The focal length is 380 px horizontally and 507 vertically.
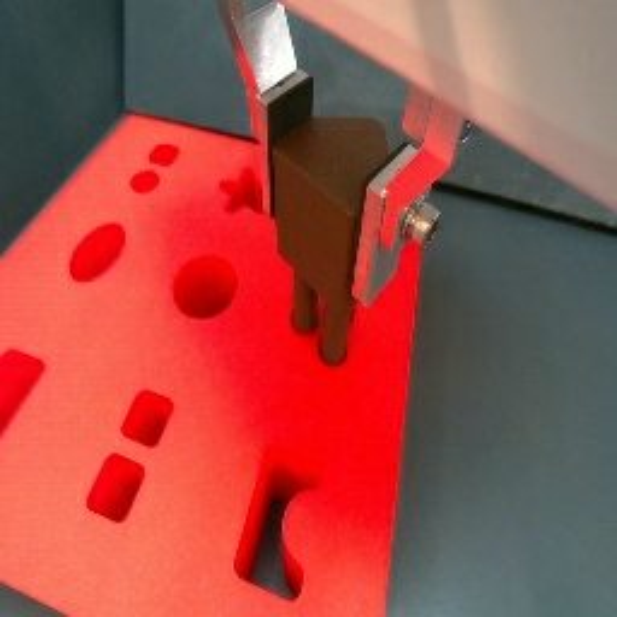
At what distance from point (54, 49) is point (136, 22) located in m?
0.086

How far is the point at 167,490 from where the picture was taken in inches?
6.08

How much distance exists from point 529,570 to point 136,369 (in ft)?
0.691

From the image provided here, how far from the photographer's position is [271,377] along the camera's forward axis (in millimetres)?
183

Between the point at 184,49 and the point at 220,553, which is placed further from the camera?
the point at 184,49

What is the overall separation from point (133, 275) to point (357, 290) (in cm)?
13.9

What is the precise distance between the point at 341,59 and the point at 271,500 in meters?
0.287

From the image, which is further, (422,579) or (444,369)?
(444,369)

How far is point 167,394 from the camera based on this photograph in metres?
0.176

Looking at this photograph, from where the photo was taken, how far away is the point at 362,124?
14.1cm

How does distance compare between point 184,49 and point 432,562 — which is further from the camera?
point 184,49

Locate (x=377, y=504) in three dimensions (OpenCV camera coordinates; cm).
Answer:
(3.1, 6.0, 15.4)

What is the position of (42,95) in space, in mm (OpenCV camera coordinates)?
(-211, -132, 304)

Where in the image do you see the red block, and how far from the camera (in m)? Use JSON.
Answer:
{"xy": [365, 483], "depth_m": 0.158}

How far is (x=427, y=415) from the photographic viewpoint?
9.09 inches

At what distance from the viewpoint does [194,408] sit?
173 millimetres

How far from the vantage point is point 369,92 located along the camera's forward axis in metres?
0.336

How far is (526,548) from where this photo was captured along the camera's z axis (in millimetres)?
195
